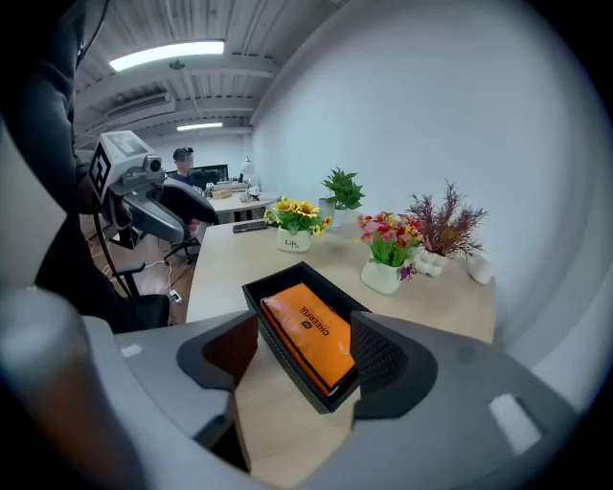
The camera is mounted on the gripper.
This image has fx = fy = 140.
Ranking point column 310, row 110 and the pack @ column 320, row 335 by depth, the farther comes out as point column 310, row 110.
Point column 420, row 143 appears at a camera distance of 0.568 m.
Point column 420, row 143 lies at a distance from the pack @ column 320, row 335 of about 0.980 m.
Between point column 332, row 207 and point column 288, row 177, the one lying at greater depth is point column 288, row 177.
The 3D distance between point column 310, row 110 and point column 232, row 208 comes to 1.384 m.
